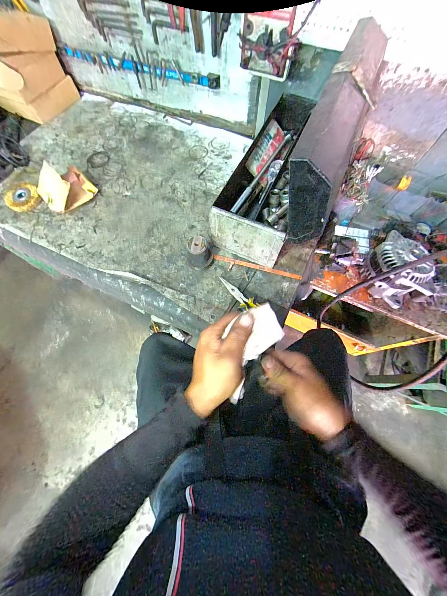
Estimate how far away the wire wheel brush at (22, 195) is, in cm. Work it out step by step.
Edges: (3, 198), (41, 198)
Physical span across the view ~ 12.0 cm
Span in pixels = 41 - 3 = 38 px
Focal length ~ 220 px
Depth = focal length * physical span / span in pixels = 220 * 12.0 / 38 = 69.5 cm
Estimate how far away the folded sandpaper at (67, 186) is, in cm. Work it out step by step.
Edges: (37, 189), (98, 189)
Physical span across the view ~ 18.7 cm
Span in pixels = 98 - 37 = 61 px
Depth = focal length * physical span / span in pixels = 220 * 18.7 / 61 = 67.4 cm
